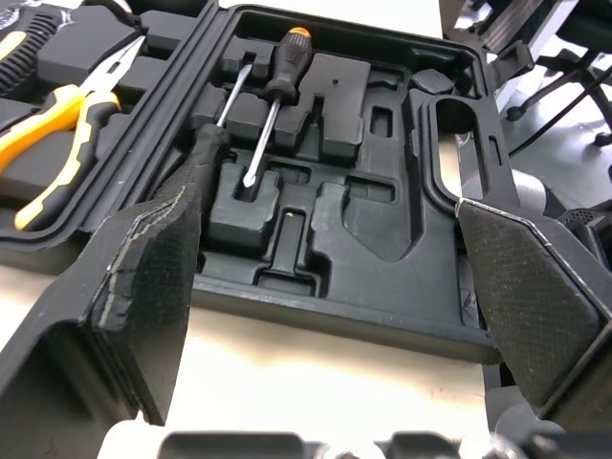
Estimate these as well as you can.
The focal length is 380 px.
[request] What's the depth to point (553, 258)?
[reply] 2.6 inches.
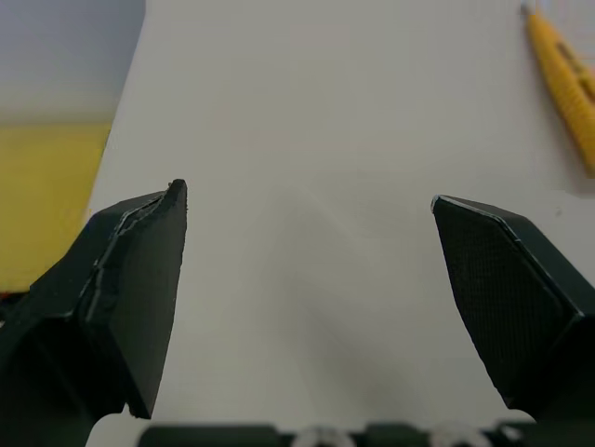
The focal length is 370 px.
[request] What's the depth to point (114, 385)?
[reply] 2.4 inches.
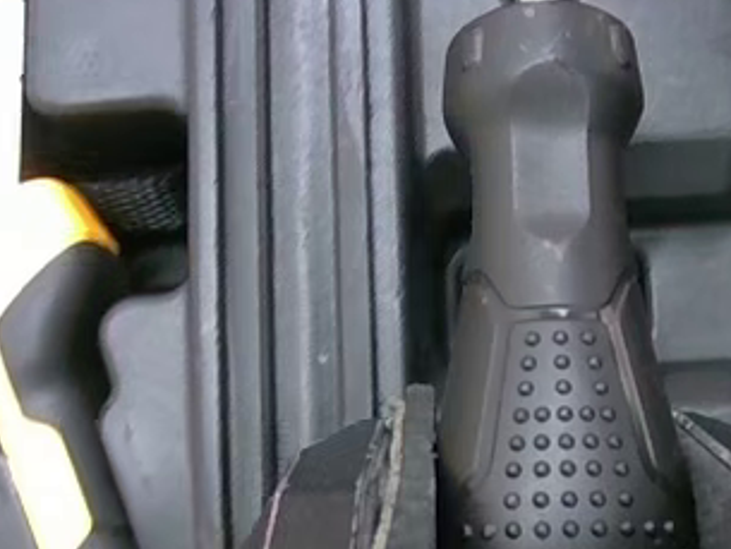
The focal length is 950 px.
[request] What's the depth to point (463, 425)?
[reply] 3.1 inches.
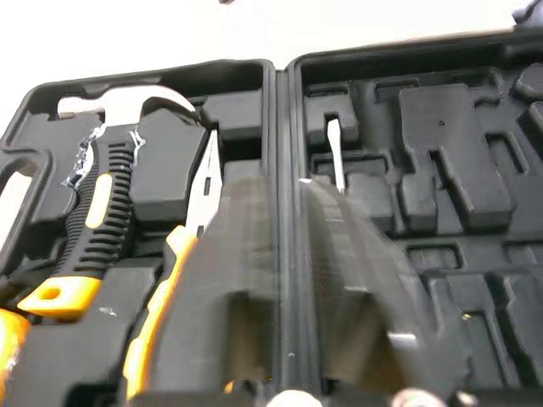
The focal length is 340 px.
[request] What's the depth to point (223, 64)?
[reply] 8.2 inches.
